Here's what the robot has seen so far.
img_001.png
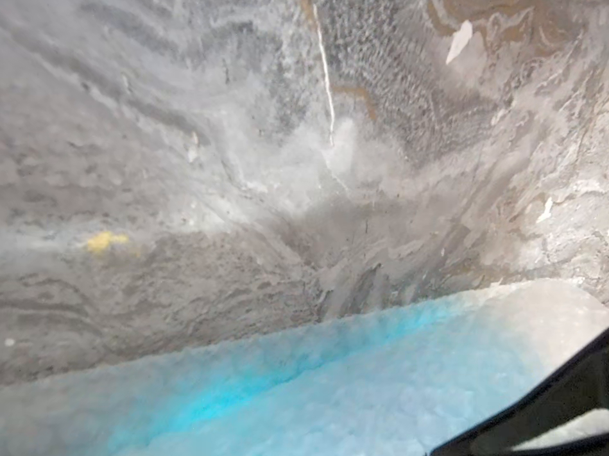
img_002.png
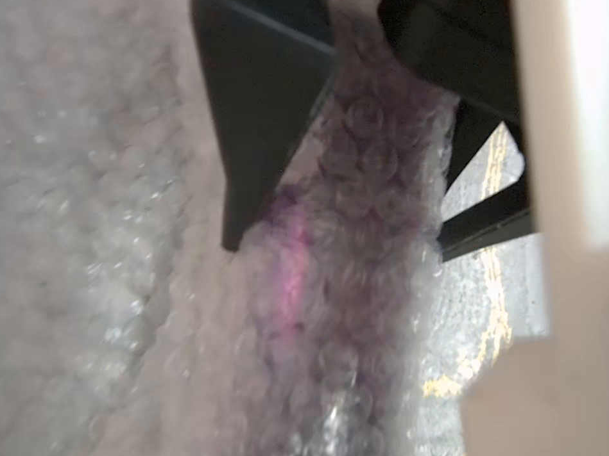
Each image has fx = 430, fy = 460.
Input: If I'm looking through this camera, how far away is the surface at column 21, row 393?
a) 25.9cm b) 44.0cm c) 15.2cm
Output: c
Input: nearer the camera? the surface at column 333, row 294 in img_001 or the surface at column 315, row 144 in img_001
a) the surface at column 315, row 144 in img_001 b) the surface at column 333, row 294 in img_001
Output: a
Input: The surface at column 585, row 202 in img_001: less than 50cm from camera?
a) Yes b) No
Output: a
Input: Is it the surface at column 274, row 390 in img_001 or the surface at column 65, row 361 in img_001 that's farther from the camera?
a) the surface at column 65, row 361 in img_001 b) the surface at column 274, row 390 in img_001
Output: b
